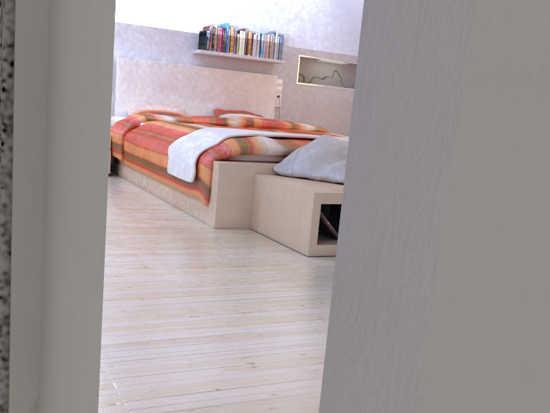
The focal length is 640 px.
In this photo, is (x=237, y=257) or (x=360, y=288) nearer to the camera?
(x=360, y=288)

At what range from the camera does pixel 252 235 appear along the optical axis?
11.1 feet

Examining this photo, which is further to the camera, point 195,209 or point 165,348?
point 195,209

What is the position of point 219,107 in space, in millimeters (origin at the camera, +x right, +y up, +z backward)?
(-552, 983, -6473)

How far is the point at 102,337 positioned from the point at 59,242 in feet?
2.80

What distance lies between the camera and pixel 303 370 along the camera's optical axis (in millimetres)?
1678

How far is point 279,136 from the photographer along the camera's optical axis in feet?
12.5

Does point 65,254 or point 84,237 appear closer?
point 84,237

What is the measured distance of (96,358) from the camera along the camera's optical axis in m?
0.79

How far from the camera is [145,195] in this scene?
174 inches

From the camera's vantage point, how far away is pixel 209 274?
2.54m

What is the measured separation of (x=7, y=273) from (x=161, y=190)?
3.15 m

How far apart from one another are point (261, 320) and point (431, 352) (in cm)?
131

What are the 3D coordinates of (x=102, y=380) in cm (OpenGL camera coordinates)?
(-41, -41, -151)

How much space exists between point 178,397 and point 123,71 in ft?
16.3

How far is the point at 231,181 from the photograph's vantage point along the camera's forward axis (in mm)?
3461

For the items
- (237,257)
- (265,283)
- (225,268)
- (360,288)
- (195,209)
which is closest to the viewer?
(360,288)

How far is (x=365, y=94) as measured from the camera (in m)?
0.88

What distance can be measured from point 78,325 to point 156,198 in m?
3.54

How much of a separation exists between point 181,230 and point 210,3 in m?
3.66

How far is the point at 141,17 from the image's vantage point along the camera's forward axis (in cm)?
608

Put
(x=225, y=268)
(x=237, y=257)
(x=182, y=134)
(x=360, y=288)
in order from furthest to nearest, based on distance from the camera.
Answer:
(x=182, y=134)
(x=237, y=257)
(x=225, y=268)
(x=360, y=288)

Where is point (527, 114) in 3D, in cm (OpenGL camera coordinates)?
(30, 11, -77)
